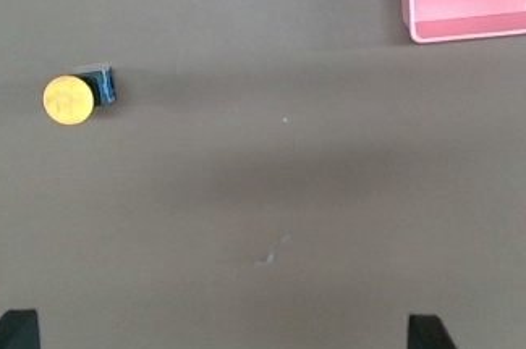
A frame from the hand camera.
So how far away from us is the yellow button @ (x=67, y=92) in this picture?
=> In this image, the depth of the yellow button @ (x=67, y=92) is roughly 48.6 cm.
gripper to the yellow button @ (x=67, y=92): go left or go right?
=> Relative to the end effector, the yellow button @ (x=67, y=92) falls on the left.
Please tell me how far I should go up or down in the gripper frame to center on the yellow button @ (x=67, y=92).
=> Relative to where the jaws point in the wrist view, the yellow button @ (x=67, y=92) is 3.0 cm up.
